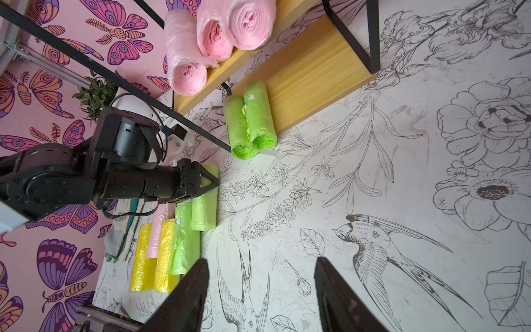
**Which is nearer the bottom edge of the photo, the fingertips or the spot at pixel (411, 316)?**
the spot at pixel (411, 316)

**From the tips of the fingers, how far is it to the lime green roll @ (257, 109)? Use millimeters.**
299 mm

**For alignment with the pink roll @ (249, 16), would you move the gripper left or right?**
left

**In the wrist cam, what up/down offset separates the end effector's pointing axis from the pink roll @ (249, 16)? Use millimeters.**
up 128 mm

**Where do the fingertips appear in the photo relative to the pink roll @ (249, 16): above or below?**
below

